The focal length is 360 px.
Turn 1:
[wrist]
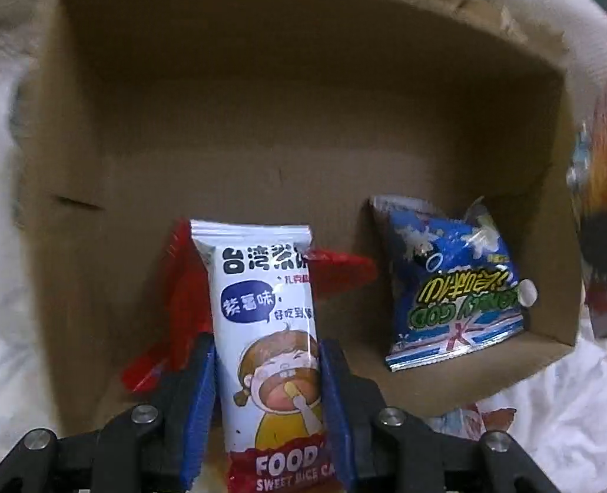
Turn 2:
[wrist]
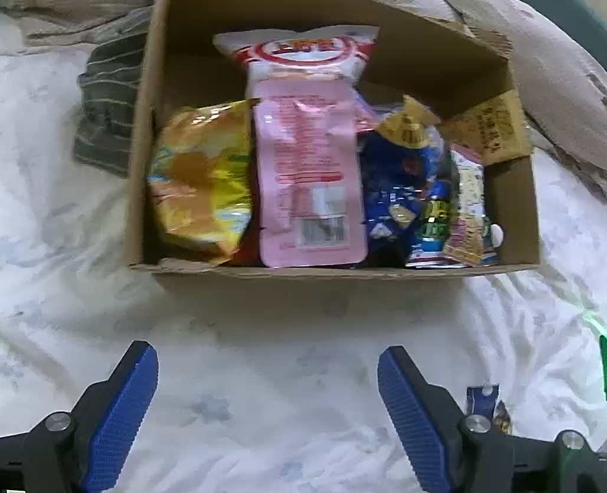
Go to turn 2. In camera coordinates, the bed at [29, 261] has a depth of 208 mm.
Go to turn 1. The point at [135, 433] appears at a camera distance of 67 mm.
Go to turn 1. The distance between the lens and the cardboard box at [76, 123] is 130 mm.
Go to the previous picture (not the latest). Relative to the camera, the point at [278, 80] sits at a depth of 213 mm.
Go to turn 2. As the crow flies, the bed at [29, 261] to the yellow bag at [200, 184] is 153 mm.
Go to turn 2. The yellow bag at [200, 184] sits 180 mm from the camera.
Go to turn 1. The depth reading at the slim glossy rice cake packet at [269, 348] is 107 mm.
